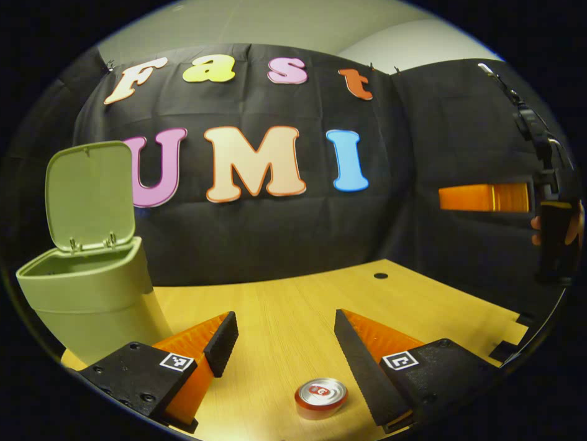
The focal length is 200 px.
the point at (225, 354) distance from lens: 0.10 m
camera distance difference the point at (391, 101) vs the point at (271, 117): 0.13 m
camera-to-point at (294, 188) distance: 0.70 m
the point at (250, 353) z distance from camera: 0.30 m
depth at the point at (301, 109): 0.69 m
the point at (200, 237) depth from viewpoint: 0.61 m
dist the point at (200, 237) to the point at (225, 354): 0.58 m
